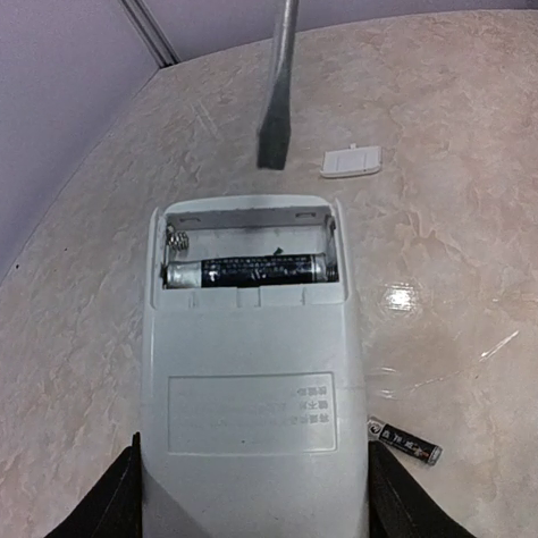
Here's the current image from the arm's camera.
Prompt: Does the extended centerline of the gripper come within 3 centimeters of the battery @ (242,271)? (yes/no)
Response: No.

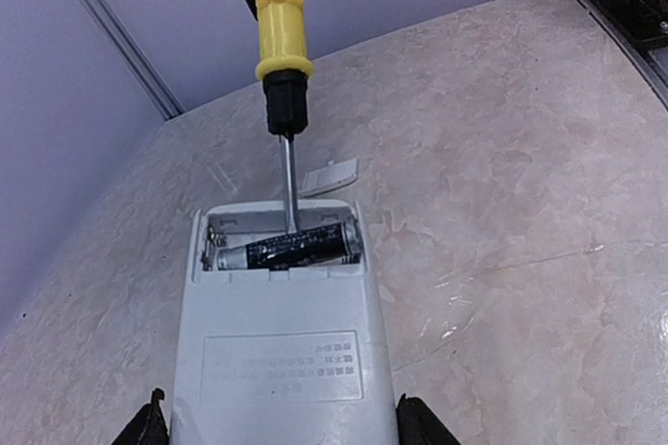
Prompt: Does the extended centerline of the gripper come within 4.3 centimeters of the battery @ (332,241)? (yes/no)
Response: Yes.

